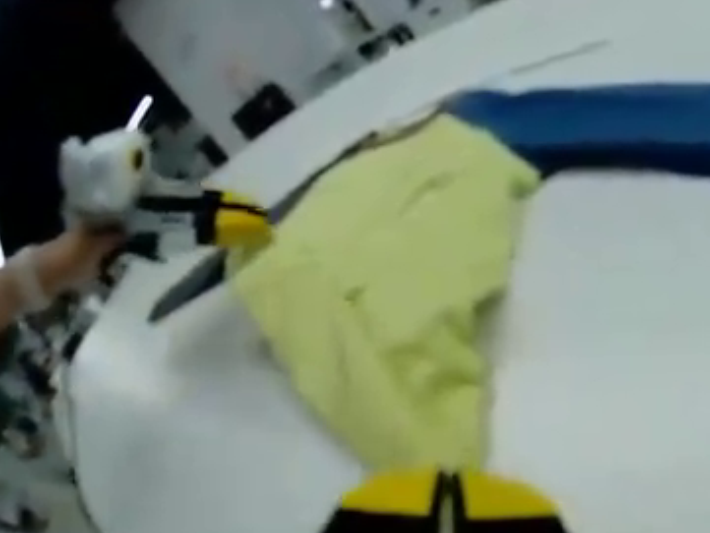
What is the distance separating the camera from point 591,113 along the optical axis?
0.242 m

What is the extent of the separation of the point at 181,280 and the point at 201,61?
9.070ft

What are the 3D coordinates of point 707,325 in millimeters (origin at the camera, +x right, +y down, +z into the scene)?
(128, 22, 111)

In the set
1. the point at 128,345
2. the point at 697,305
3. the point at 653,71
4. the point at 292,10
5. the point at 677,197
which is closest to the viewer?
the point at 697,305

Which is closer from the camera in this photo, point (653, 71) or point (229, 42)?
point (653, 71)

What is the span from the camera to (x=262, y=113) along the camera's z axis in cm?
264.7

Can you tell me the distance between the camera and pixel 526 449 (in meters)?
0.133

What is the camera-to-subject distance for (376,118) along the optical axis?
58.4cm

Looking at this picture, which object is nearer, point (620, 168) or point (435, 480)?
point (435, 480)

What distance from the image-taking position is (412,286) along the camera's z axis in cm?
22.6

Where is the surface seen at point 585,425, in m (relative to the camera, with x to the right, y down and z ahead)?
(0.080, 0.058, 0.123)

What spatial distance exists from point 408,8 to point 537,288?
248.5 cm

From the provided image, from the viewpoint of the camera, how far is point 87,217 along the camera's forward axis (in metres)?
0.303

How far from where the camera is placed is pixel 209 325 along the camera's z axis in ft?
1.439

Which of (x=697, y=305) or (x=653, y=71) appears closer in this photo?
(x=697, y=305)

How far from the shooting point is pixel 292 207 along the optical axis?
506 millimetres

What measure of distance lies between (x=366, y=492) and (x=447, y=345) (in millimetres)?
87

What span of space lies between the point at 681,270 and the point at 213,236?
0.340 metres

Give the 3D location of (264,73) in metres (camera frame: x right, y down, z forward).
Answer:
(-0.702, -1.365, 2.710)

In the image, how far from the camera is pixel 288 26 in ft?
9.192

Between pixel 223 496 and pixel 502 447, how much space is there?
0.612 ft

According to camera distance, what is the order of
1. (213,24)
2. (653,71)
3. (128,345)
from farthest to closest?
(213,24)
(128,345)
(653,71)

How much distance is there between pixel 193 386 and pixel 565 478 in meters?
0.339
